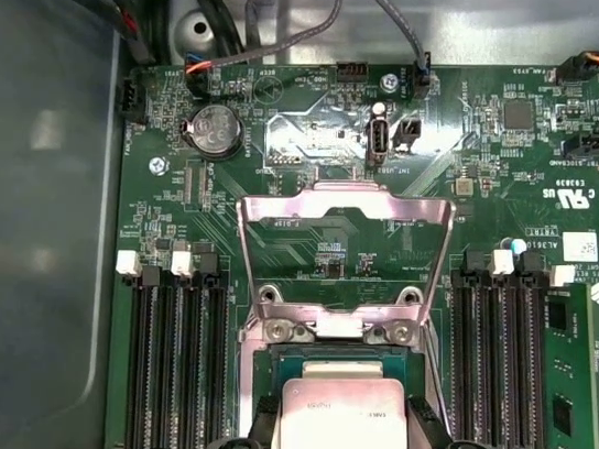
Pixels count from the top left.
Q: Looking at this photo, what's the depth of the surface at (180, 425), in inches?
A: Approximately 6.6 inches.
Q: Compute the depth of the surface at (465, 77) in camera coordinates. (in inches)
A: About 7.0 inches.
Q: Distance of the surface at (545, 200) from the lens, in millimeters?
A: It's 170 millimeters away.
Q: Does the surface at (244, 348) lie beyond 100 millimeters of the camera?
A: Yes.
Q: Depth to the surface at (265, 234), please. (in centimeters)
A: Roughly 17.5 centimeters from the viewpoint.
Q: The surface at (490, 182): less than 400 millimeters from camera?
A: Yes.
